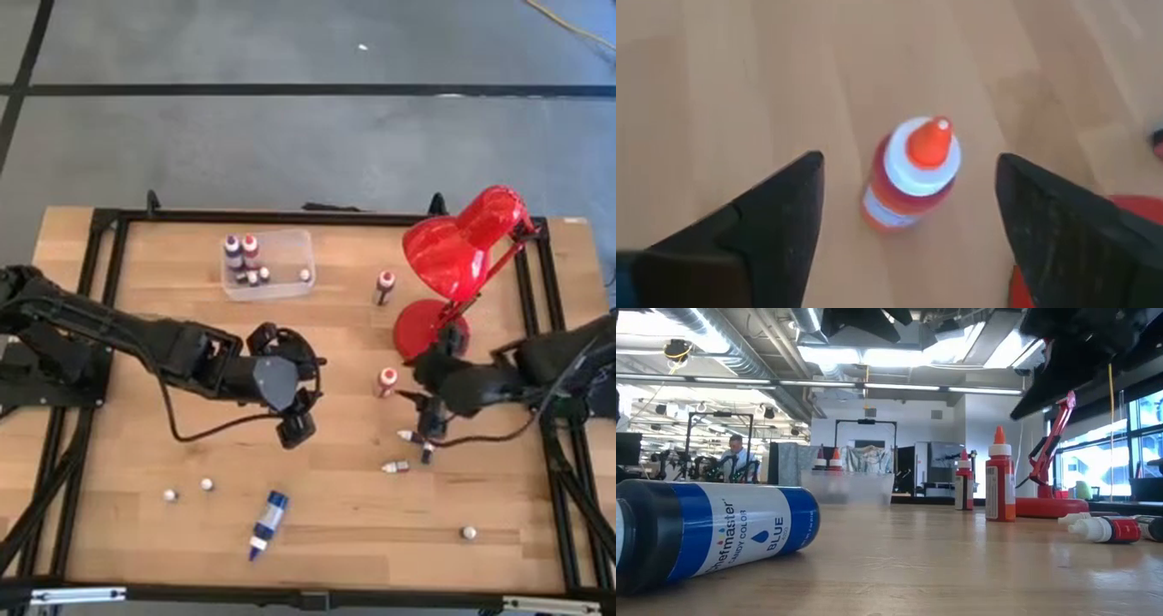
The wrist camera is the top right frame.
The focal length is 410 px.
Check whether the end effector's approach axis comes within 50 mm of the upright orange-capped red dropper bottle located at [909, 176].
Yes

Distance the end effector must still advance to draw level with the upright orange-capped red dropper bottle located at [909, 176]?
Approximately 0.036 m

